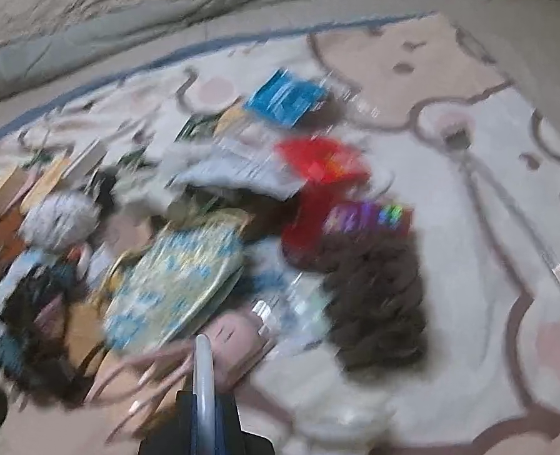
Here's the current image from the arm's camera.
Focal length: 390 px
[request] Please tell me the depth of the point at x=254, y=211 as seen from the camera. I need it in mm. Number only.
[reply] 276
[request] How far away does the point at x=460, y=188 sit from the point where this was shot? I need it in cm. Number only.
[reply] 29.4
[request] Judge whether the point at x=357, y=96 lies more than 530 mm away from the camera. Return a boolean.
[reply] false
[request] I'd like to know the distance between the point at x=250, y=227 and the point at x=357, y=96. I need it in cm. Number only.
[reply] 21.4
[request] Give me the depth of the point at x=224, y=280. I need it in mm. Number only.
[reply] 229
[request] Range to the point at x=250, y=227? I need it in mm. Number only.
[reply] 284
